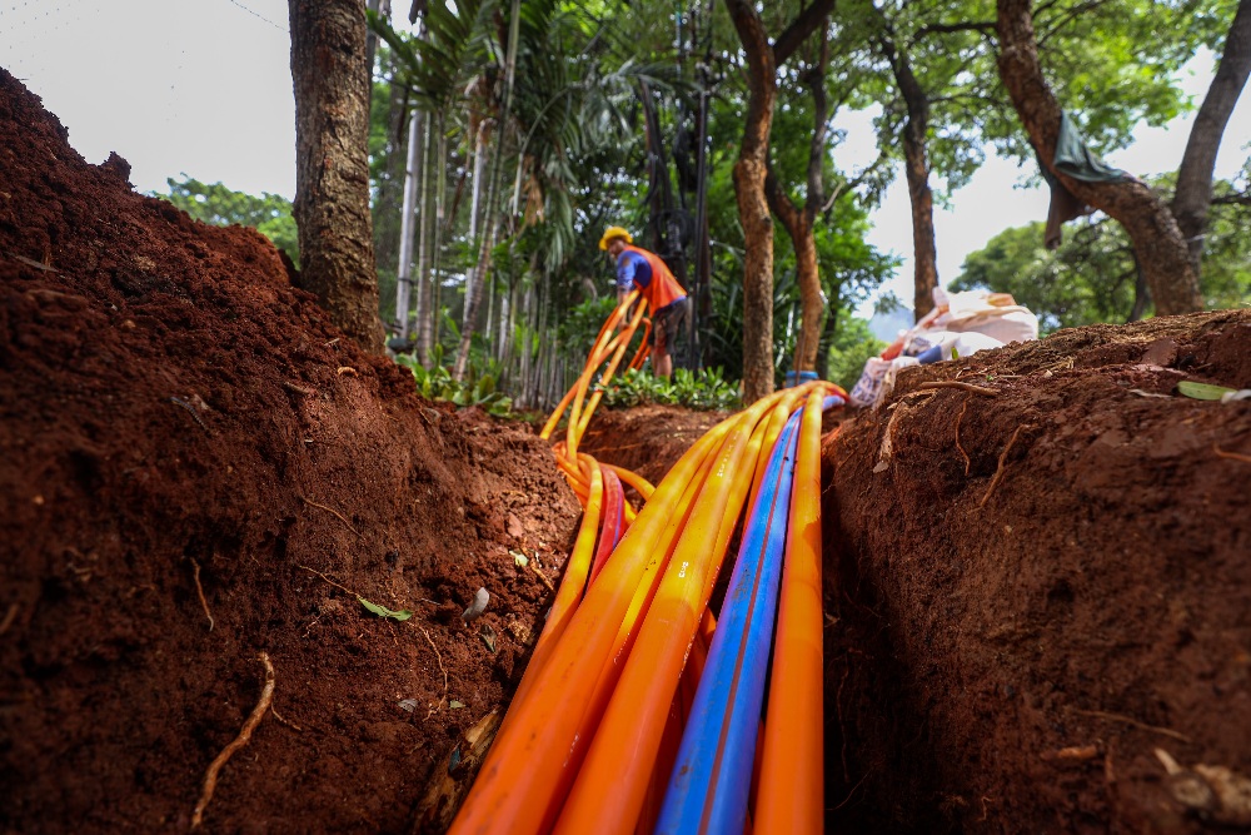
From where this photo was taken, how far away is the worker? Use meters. 4.232 metres.
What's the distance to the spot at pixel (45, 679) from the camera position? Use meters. 1.086 metres.
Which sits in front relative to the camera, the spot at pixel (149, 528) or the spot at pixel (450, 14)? The spot at pixel (149, 528).
